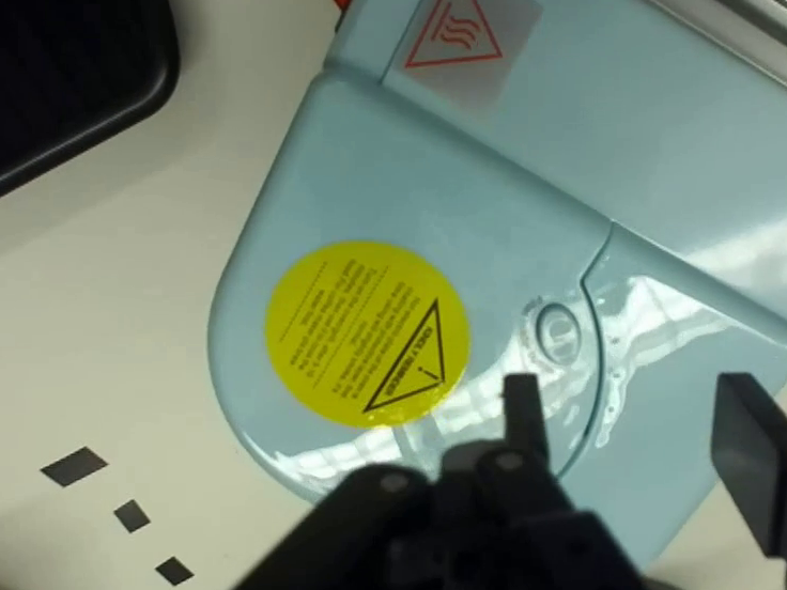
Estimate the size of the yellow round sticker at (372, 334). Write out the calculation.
True size ≈ 6.3 cm
Endpoints: (266, 334), (468, 334)
Size in pixels = 468 − 266 = 202 px
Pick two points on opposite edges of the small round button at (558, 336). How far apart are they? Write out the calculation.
True size ≈ 1.9 cm
Endpoints: (558, 305), (558, 363)
Size in pixels = 363 − 305 = 58 px
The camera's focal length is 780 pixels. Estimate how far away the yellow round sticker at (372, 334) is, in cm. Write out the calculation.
Distance = focal length × true size / size in pixels = 780 × 6.3 / 202 = 24.3 cm
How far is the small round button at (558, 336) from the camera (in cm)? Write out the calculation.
Distance = focal length × true size / size in pixels = 780 × 1.9 / 58 = 25.6 cm
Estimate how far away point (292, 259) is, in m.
0.236
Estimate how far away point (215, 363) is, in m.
0.251
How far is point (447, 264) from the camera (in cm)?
23.6
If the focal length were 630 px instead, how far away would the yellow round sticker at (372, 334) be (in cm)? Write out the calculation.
Distance = focal length × true size / size in pixels = 630 × 6.3 / 202 = 19.6 cm
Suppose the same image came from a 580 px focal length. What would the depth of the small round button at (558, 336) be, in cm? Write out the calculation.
Distance = focal length × true size / size in pixels = 580 × 1.9 / 58 = 19.0 cm
